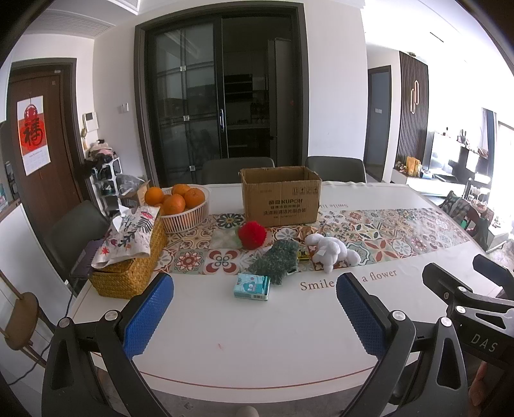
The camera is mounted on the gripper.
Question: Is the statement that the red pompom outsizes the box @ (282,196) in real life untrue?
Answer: yes

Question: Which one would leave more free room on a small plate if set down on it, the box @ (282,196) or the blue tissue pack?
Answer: the blue tissue pack

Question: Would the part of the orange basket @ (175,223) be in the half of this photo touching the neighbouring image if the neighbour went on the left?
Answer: yes

